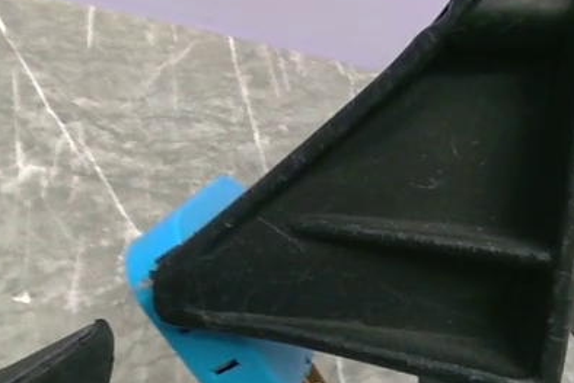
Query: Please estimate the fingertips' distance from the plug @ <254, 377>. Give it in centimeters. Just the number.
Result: 2.2
